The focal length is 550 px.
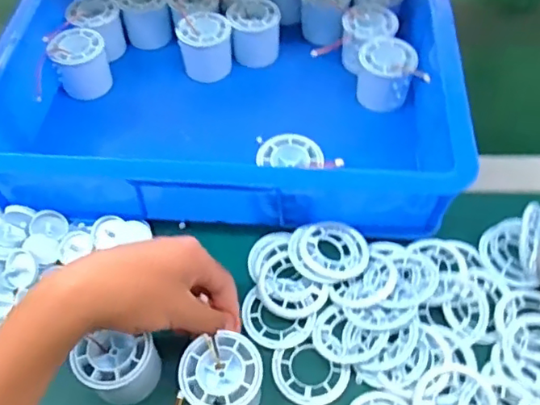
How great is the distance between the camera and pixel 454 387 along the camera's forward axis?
1.332 feet

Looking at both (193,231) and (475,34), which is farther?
(475,34)

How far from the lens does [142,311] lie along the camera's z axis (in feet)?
1.117

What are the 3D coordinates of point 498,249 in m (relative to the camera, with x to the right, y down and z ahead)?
(0.196, 0.041, 0.472)

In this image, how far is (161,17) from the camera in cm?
60.5

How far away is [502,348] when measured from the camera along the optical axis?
0.410 metres

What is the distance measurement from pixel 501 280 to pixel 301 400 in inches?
7.41

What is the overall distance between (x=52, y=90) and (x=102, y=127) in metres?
0.061

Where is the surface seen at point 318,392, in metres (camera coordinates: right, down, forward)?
(0.036, 0.141, 0.408)

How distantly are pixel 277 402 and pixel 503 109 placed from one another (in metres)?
1.366

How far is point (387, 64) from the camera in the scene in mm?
527

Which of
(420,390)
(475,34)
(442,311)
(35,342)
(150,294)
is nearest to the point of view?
(35,342)

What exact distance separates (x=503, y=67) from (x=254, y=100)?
1.133 metres

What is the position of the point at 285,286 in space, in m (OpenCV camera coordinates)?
(0.012, 0.068, 0.446)

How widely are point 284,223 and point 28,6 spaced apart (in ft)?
1.055

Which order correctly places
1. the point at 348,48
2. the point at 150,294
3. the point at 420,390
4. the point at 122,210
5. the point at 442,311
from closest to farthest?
the point at 150,294 < the point at 420,390 < the point at 442,311 < the point at 122,210 < the point at 348,48

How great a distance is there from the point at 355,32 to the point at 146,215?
0.280m

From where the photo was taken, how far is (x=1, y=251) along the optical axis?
0.457 metres

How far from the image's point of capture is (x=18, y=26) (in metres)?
0.513

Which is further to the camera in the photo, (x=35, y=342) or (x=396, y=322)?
(x=396, y=322)

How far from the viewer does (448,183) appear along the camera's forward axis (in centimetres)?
41.6

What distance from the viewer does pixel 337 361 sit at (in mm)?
416

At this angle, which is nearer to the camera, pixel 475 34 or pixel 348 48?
pixel 348 48
